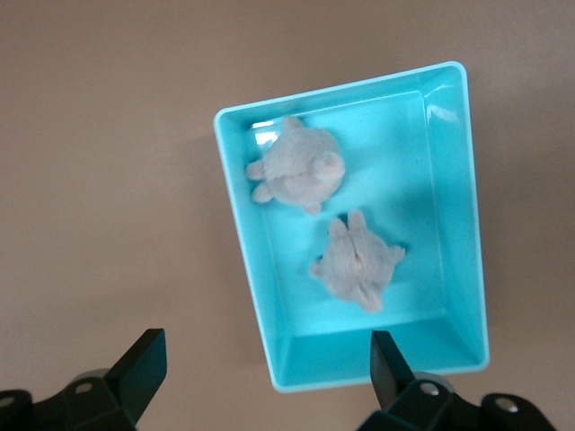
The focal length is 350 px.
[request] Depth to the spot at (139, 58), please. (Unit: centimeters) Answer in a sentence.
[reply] From the lens, the spot at (139, 58) is about 43.1 centimeters away.
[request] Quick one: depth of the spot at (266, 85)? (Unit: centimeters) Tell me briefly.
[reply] The spot at (266, 85) is at a depth of 42.9 centimeters.
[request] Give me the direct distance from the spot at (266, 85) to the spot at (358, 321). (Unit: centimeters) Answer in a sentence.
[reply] The 3D distance between the spot at (266, 85) and the spot at (358, 321) comes to 33.8 centimeters.
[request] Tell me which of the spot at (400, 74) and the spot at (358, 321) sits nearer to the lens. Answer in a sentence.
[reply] Between the spot at (400, 74) and the spot at (358, 321), the lens is nearest to the spot at (400, 74).
